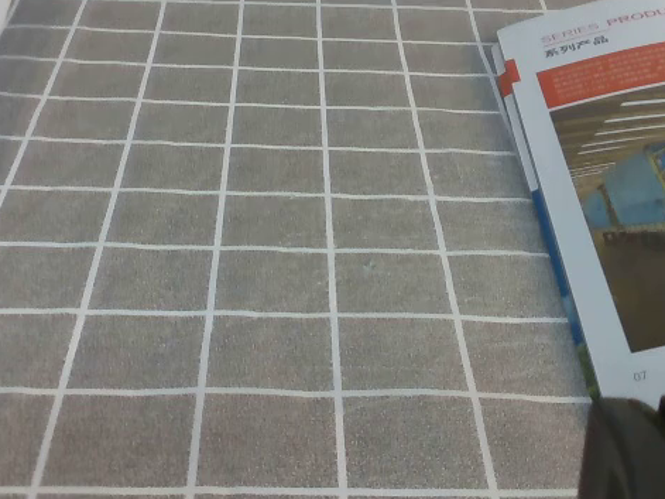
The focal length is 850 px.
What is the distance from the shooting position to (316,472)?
0.288 metres

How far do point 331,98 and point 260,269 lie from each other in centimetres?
15.3

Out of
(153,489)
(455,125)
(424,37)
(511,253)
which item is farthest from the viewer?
(424,37)

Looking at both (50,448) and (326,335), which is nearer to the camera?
(50,448)

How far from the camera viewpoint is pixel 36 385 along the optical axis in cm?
30.9

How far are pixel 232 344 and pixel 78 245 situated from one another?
0.090 metres

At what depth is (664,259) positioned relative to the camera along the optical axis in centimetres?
35.3

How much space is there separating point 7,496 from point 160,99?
0.251 meters

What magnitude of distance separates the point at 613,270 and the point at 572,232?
31 millimetres

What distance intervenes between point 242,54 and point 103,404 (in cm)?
27.3

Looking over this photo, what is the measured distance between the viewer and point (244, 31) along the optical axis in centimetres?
53.7

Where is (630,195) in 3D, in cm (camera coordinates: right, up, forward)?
(13.3, 2.4, 38.5)

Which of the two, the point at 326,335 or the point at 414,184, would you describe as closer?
the point at 326,335

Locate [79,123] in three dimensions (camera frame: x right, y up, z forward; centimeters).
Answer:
(-13.2, 6.6, 44.3)

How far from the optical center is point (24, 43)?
1.664ft

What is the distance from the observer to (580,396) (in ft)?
1.050

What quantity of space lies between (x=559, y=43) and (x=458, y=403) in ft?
0.873

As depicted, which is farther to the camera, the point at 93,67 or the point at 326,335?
the point at 93,67

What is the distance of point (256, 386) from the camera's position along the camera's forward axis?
31.4 cm

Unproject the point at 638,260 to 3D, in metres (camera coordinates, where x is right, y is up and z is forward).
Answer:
(0.126, -0.005, 0.356)

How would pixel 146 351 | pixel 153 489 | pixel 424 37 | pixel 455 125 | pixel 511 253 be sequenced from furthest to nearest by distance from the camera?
pixel 424 37 → pixel 455 125 → pixel 511 253 → pixel 146 351 → pixel 153 489

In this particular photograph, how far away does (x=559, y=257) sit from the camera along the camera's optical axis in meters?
0.374

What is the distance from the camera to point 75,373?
12.38 inches
